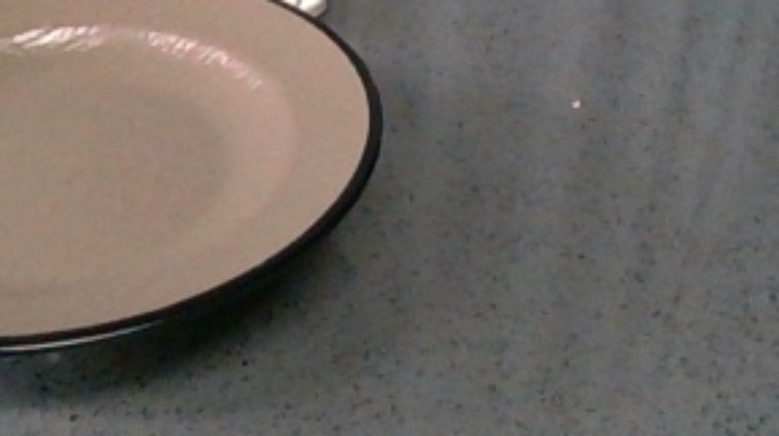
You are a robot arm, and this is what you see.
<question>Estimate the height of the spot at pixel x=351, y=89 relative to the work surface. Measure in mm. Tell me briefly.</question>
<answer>The spot at pixel x=351, y=89 is 45 millimetres above the work surface.</answer>
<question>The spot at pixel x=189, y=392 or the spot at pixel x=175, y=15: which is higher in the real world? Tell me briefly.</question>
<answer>The one that's higher is the spot at pixel x=175, y=15.</answer>
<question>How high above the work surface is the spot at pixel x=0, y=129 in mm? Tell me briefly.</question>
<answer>Measured up from the work surface, the spot at pixel x=0, y=129 is at 22 millimetres.</answer>
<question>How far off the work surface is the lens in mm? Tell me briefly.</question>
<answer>The camera is 236 millimetres above the work surface.</answer>
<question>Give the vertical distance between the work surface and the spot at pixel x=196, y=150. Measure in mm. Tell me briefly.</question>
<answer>The spot at pixel x=196, y=150 is 21 millimetres above the work surface.</answer>
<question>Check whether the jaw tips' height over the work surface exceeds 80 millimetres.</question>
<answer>yep</answer>
